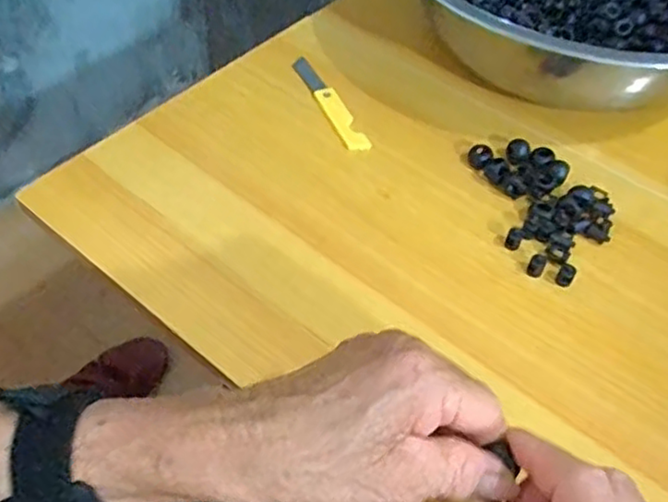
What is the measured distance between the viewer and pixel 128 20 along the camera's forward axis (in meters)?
1.111

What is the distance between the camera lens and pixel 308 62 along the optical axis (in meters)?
0.537

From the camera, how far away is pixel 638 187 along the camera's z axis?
465 mm

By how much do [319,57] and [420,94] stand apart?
0.297 ft

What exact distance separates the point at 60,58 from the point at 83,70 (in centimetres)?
4.5

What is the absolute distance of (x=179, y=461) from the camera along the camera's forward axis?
0.236 m

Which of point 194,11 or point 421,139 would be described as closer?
point 421,139

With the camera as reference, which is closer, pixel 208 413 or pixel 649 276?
pixel 208 413

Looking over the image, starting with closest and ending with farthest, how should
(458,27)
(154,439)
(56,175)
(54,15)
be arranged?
(154,439)
(56,175)
(458,27)
(54,15)

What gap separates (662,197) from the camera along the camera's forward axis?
0.462m

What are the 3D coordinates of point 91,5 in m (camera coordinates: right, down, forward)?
(-0.385, -0.389, 1.055)

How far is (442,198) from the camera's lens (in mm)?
456

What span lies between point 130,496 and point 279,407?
0.207 feet

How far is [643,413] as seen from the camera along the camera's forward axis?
36.2 centimetres

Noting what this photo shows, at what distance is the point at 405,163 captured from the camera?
47.8 cm

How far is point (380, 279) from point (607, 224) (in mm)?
155

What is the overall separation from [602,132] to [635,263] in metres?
0.114

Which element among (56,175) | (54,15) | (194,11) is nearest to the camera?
(56,175)

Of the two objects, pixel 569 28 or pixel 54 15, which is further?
pixel 54 15

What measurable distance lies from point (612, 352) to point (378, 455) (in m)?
0.205

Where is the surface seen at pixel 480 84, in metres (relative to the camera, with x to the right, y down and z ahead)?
(0.115, -0.131, 0.522)

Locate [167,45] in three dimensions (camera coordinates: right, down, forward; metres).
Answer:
(-0.294, -0.363, 1.174)

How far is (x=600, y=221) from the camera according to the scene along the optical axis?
0.437m
